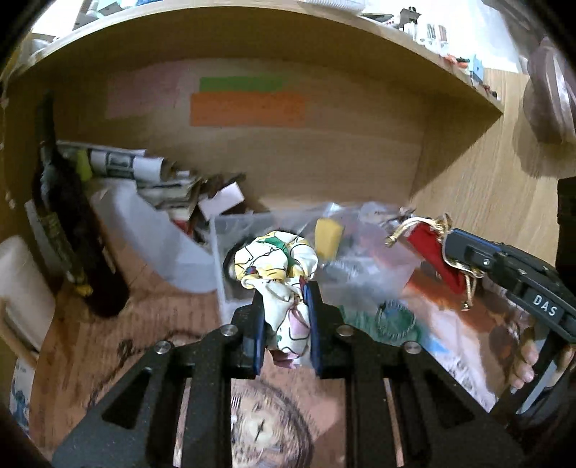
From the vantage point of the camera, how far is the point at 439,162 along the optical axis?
0.402 metres

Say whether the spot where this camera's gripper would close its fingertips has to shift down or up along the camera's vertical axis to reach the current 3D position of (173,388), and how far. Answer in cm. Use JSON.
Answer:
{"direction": "down", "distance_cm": 2.0}

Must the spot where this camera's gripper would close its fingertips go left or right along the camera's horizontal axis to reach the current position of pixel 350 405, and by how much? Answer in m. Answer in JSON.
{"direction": "right", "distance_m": 0.019}

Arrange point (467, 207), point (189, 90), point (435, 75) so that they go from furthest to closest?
point (467, 207)
point (189, 90)
point (435, 75)

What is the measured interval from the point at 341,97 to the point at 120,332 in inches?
20.30

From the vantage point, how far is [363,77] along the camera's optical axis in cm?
33.9

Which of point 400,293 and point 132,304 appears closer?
point 132,304

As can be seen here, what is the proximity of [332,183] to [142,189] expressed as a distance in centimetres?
35.9

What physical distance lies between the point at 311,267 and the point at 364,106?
391 mm

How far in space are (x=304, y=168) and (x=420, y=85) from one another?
29.2 centimetres

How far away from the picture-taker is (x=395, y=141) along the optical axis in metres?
0.431

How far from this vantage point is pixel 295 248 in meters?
0.147

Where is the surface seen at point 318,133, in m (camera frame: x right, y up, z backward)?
(0.059, 0.190, -0.391)

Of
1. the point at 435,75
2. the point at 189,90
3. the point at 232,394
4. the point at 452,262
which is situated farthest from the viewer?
the point at 189,90

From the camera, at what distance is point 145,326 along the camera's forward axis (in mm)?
209

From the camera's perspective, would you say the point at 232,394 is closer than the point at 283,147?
Yes

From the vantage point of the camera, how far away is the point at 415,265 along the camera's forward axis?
25.4cm

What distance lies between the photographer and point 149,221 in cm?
25.7

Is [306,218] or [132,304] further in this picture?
[306,218]

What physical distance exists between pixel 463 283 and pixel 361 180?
368mm

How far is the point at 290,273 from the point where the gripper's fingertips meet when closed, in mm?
11

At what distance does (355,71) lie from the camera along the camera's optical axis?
317mm

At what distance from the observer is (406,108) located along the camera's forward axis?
1.275ft

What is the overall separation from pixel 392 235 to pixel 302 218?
18.7 cm

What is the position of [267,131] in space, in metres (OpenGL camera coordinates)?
(-0.037, 0.183, -0.368)

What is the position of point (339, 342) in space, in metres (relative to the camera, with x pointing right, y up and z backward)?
(0.020, -0.041, -0.075)

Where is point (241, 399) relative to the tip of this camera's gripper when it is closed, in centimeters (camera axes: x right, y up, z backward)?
(-4.3, -12.0, -2.9)
